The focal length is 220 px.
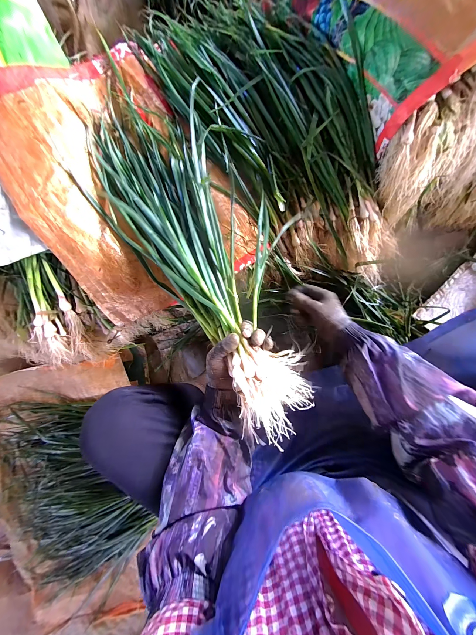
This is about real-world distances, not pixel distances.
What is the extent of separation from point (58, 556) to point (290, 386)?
112.5 centimetres

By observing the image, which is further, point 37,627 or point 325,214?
point 37,627

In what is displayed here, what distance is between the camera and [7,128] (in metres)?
0.397

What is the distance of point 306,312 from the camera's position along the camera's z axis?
384mm

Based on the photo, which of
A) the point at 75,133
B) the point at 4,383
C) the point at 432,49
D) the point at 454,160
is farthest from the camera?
the point at 4,383

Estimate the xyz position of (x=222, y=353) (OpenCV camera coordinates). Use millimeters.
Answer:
(-24, 54, 330)

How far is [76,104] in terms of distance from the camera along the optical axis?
0.440m

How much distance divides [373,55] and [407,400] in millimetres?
545

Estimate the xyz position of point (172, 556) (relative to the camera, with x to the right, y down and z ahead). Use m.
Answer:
(-0.074, 0.273, 0.250)

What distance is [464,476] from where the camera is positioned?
0.719 feet

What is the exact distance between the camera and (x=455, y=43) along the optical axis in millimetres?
308

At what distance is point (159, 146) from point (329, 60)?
1.180ft

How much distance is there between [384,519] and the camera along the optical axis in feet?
0.715

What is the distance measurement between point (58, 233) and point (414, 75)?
63.7 cm

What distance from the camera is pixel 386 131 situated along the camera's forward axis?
381 mm

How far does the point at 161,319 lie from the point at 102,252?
0.255m

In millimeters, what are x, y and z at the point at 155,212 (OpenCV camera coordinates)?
(-148, -188, 393)

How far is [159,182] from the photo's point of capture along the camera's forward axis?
0.429m

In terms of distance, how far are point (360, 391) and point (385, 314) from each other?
29.2 cm

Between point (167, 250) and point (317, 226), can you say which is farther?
point (317, 226)

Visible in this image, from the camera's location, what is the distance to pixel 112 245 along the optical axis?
432mm

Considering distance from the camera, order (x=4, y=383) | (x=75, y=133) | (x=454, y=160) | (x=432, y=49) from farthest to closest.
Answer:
1. (x=4, y=383)
2. (x=75, y=133)
3. (x=454, y=160)
4. (x=432, y=49)

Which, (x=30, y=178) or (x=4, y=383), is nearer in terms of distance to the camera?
(x=30, y=178)
